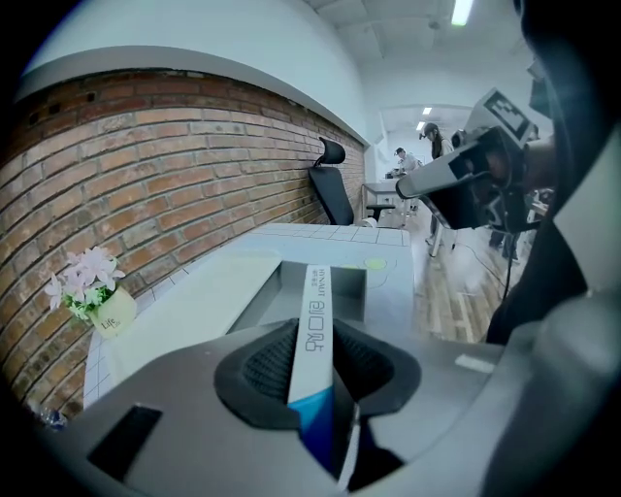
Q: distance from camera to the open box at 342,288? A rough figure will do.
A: Around 0.21 m.
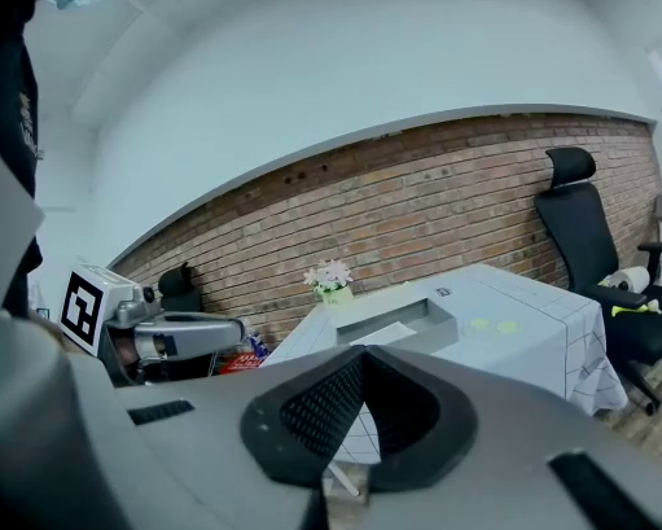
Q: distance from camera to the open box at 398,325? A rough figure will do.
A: Around 0.43 m.
